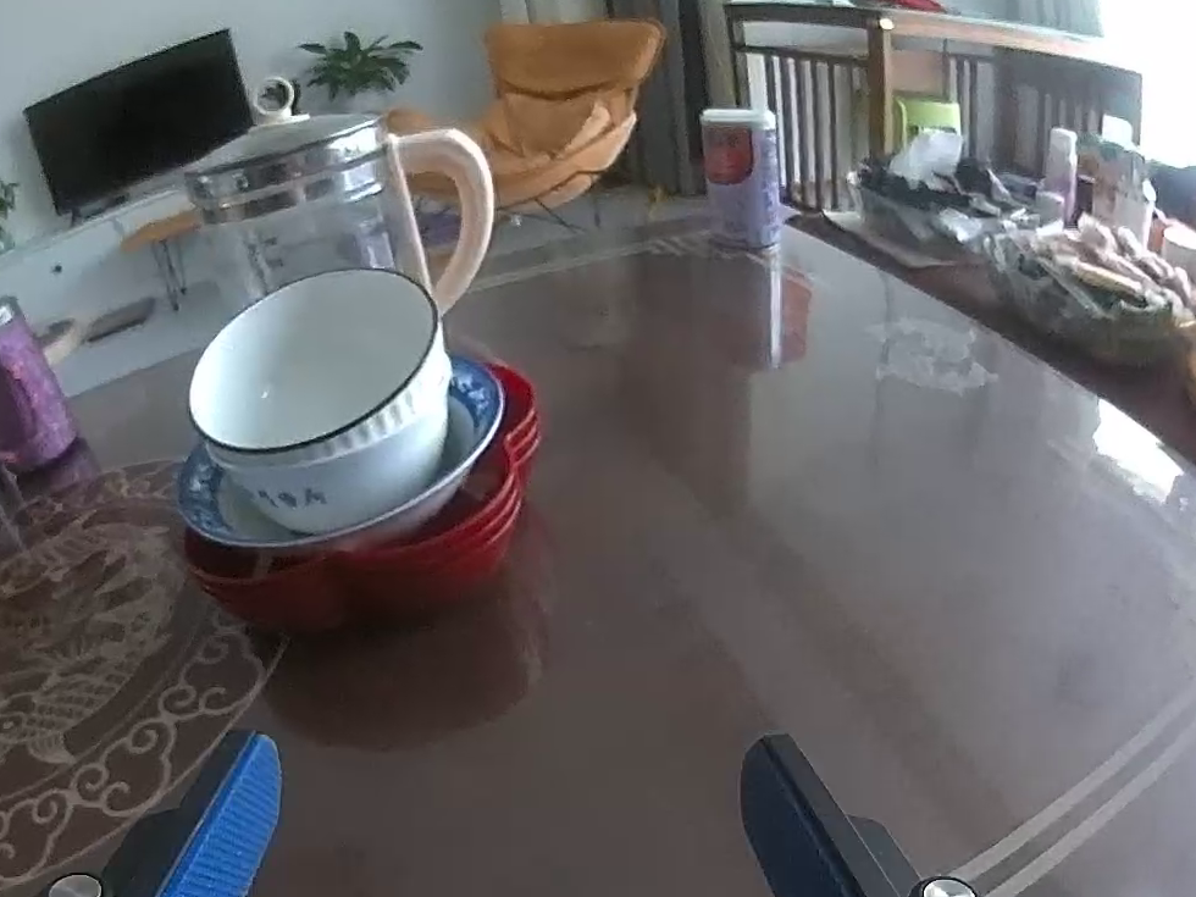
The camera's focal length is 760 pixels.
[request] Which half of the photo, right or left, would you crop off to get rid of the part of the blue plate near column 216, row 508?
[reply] left
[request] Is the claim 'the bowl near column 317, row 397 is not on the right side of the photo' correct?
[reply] yes
